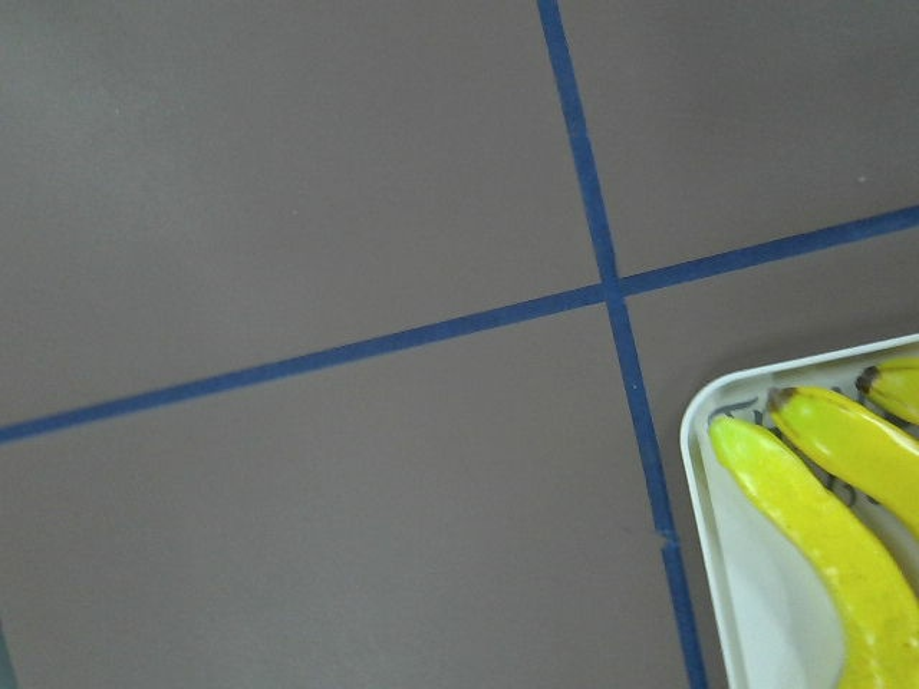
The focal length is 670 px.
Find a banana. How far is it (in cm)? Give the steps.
Location: (843, 437)
Opposite edges: (836, 476), (879, 417)
Apparent span = √((879 − 836)² + (476 − 417)²) = 73 px
Actual span ≈ 3.4 cm
Depth = focal length × actual span ÷ apparent span = 670 × 3.4 ÷ 73 = 31.2 cm
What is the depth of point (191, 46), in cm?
36.9
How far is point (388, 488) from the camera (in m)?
0.38
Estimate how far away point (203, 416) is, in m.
0.39
